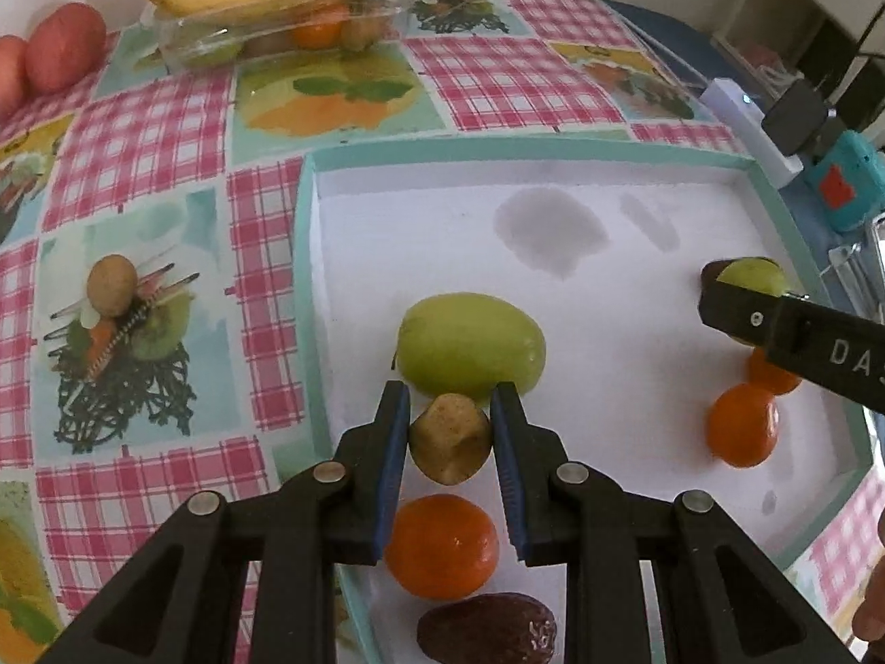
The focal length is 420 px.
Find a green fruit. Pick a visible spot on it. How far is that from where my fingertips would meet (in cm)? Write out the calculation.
Where the fingertips would meet: pixel (443, 391), depth ≈ 13.1 cm
Green fruit: pixel (462, 343), depth ≈ 12.7 cm
Ahead = object depth - fingertip depth = 12.7 - 13.1 = -0.4 cm
Right of the fingertips ≈ 0.6 cm
Down from the fingertips ≈ -1.6 cm
Distance = √(ahead² + right² + down²) = √((-0.4)² + 0.6² + (-1.6)²) = 1.8 cm
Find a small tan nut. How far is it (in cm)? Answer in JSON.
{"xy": [111, 285], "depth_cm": 13.2}
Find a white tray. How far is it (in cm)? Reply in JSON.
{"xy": [397, 223], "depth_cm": 18.4}
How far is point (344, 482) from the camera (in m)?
0.071
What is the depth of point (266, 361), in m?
0.152
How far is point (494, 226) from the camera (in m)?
0.193
